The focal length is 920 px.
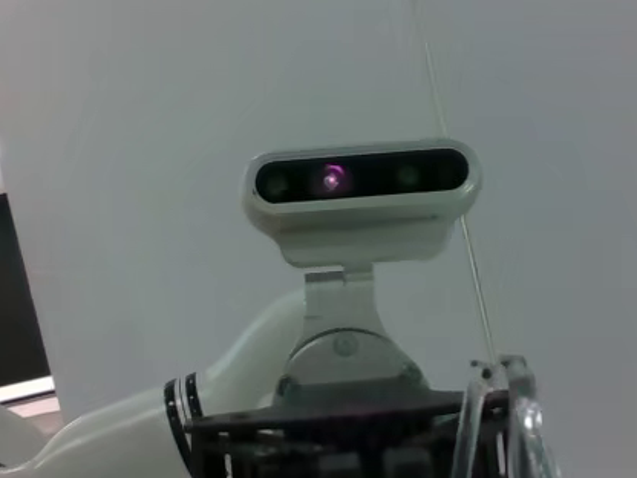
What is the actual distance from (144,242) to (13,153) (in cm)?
14.2

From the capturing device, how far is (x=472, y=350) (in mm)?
767

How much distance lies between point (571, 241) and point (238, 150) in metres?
0.285

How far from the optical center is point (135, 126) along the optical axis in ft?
2.626

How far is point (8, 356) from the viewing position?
18.835ft

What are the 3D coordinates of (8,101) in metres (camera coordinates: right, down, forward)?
(-0.270, -0.119, 0.823)

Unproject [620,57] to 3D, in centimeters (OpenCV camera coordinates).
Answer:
(23.4, -14.0, 72.3)

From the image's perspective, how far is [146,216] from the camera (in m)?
0.806

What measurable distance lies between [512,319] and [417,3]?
26.6 centimetres

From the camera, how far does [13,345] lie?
18.812 feet

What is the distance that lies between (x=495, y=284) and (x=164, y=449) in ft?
1.293

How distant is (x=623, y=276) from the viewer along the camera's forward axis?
0.740 m

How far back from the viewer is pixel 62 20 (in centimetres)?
80.5

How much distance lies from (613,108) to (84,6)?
0.444 metres

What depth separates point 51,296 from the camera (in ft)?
2.724

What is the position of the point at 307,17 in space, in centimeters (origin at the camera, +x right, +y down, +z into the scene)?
(-0.9, -18.0, 76.2)

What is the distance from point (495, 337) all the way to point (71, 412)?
38.1 centimetres

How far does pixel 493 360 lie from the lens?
0.764 meters
